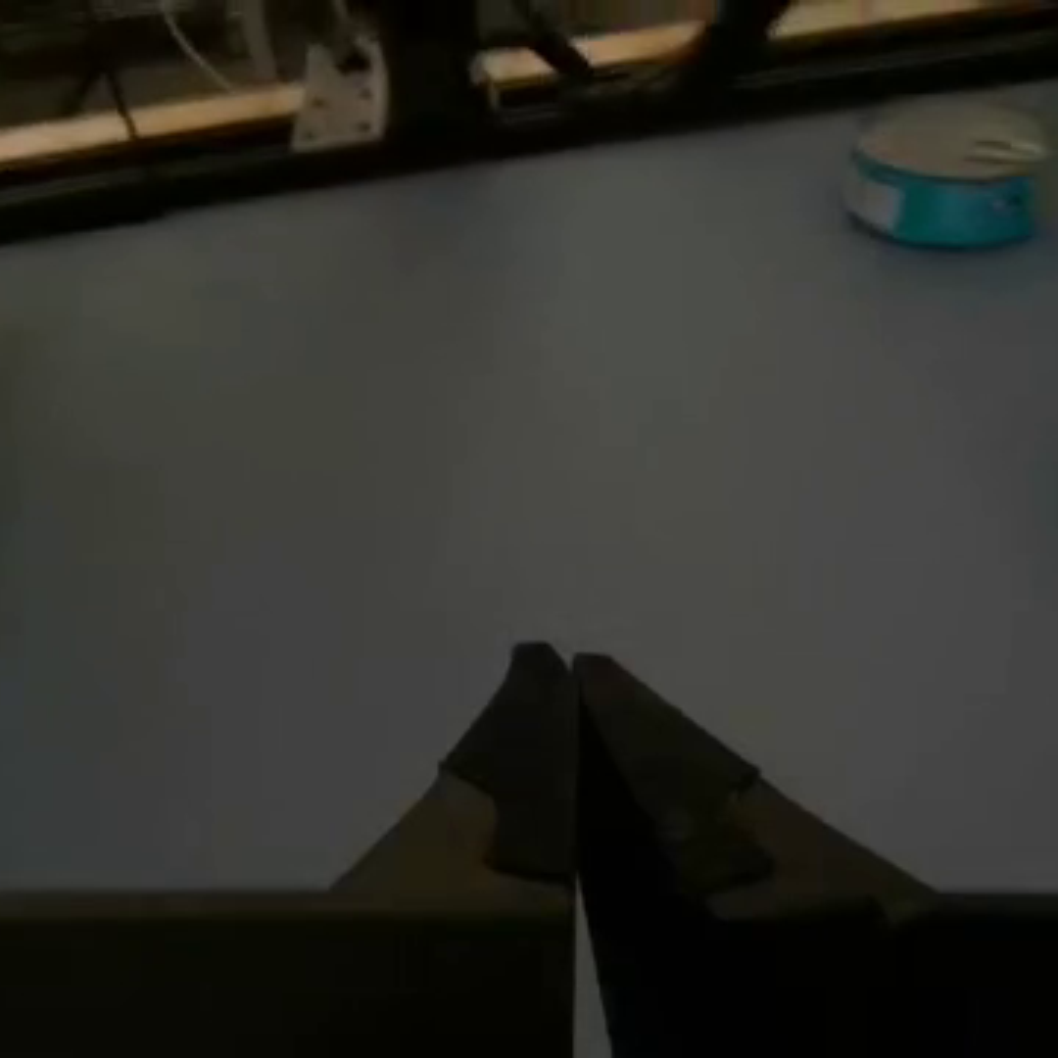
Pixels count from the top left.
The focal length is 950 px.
the blue-labelled tin width estimate	7.1 centimeters.
